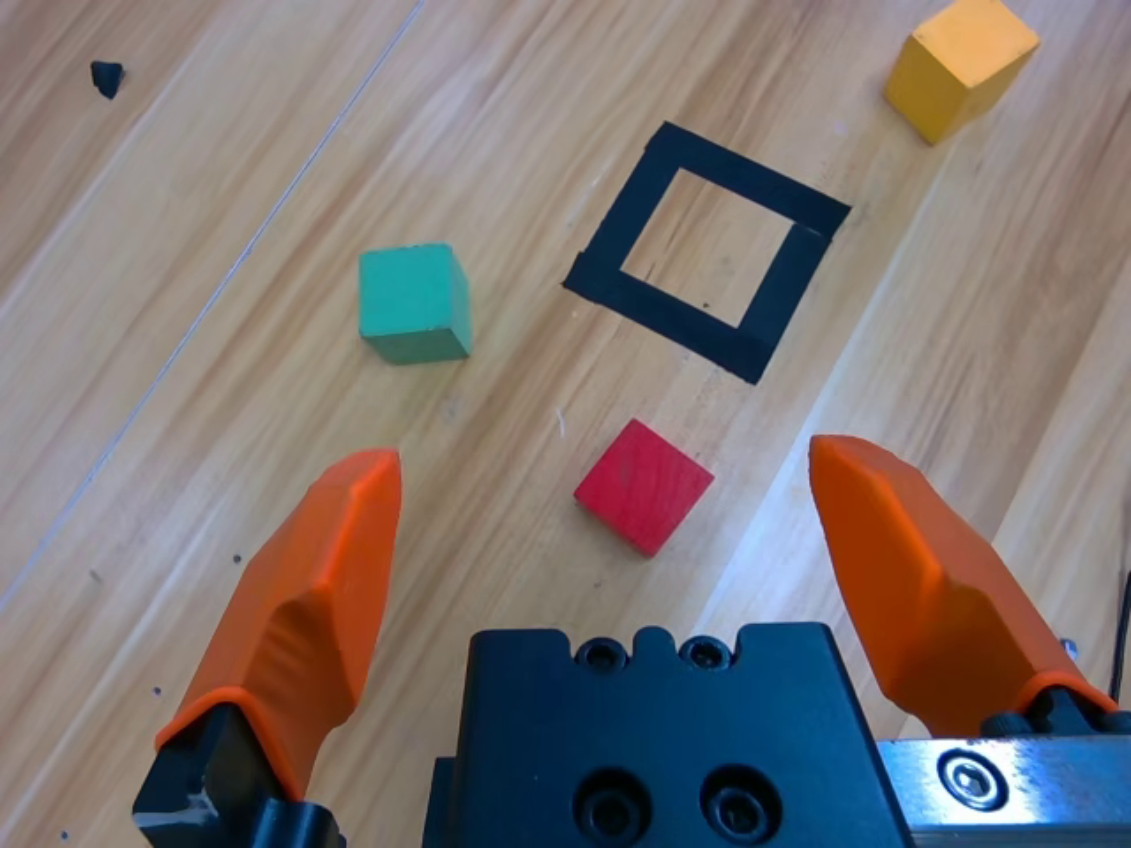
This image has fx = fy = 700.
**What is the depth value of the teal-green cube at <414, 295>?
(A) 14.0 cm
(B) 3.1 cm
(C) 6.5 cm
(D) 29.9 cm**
D

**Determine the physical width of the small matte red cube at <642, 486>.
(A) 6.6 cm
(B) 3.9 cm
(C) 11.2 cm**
B

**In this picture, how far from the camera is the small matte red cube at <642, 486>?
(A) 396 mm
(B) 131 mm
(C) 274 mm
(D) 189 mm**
C

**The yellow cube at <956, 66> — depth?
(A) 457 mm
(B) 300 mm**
B

